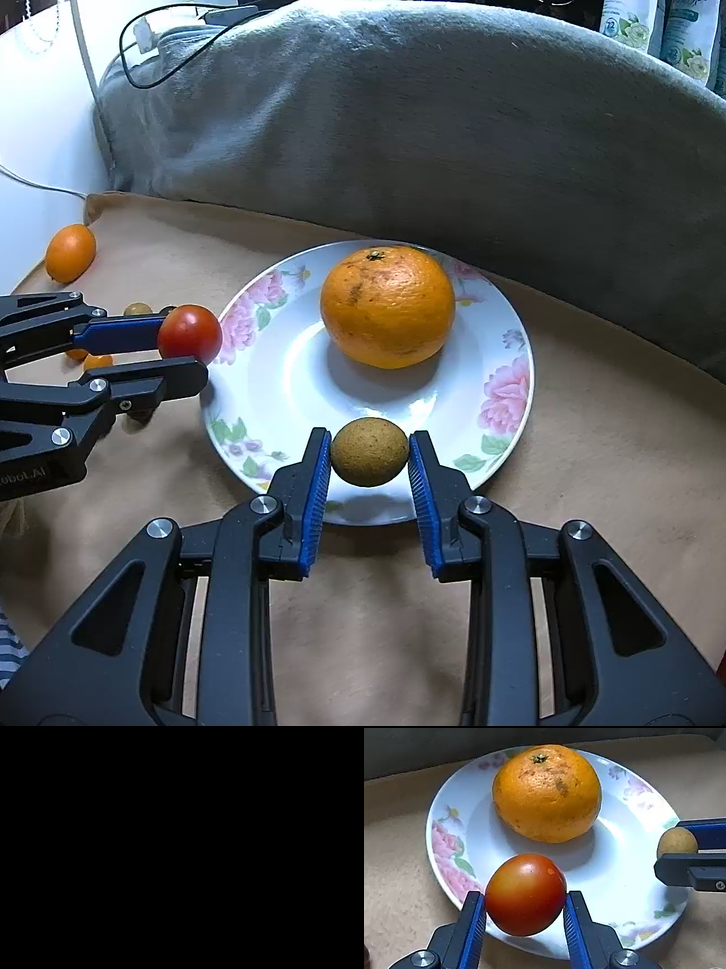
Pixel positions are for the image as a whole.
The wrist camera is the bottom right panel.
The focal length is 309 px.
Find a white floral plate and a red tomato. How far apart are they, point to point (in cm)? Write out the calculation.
White floral plate: at (450, 838), depth ≈ 18.5 cm
Red tomato: at (525, 895), depth ≈ 10.8 cm
Difference in the image plane ≈ 4.8 cm
Depth difference = 18.5 - 10.8 = 7.7 cm
Distance = sqrt(difference in the image plane^2 + depth difference^2) = sqrt(4.8^2 + 7.7^2) = 9.1 cm
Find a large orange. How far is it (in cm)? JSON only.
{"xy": [547, 792], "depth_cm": 18.0}
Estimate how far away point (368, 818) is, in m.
0.209
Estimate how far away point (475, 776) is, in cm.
22.5
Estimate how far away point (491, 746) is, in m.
0.244
